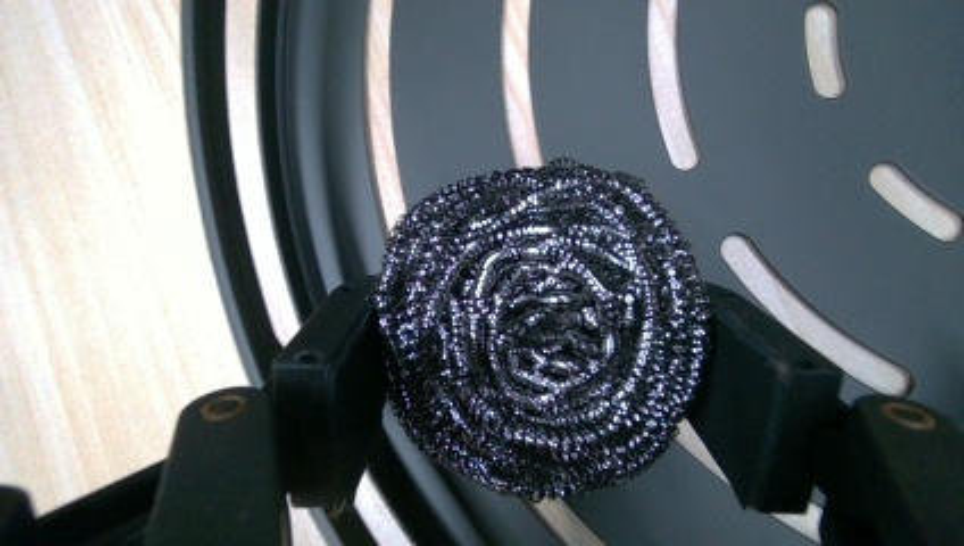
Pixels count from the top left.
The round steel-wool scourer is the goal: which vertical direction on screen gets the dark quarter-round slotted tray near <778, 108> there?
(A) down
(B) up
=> (A)
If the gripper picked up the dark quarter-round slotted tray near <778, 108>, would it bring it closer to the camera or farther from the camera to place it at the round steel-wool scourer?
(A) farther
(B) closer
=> (B)
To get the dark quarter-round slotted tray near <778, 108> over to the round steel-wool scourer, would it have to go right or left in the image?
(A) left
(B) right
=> (A)
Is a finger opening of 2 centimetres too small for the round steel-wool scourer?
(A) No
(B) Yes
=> (B)
